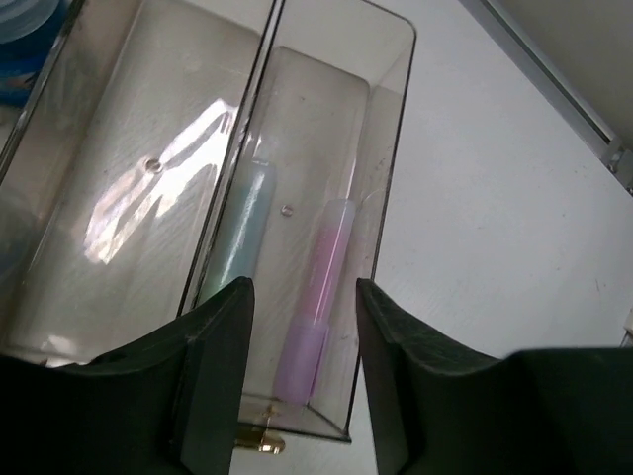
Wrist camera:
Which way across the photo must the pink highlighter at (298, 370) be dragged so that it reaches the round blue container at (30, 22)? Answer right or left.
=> left
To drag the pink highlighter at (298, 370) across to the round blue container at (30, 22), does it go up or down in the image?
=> up
